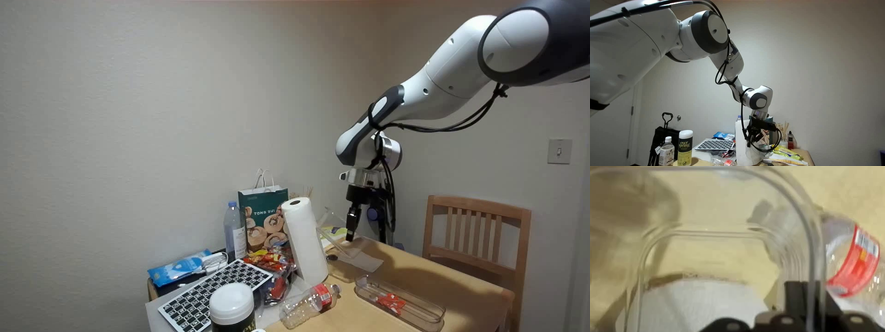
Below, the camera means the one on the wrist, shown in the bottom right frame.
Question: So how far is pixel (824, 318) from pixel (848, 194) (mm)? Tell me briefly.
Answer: roughly 246 millimetres

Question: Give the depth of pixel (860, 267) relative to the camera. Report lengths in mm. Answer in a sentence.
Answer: Its depth is about 320 millimetres.

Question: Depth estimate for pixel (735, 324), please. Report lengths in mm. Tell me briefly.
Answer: About 123 millimetres from the camera.

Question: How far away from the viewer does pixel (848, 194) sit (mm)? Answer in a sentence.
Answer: Its depth is about 358 millimetres.

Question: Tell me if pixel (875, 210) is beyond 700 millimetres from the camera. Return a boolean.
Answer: false

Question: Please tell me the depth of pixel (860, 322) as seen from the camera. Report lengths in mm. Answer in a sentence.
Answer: I'd estimate 125 millimetres.

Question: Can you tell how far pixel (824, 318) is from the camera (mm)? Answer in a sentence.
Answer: I'd say 137 millimetres.

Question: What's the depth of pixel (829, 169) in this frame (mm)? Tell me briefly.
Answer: Depth: 342 millimetres.

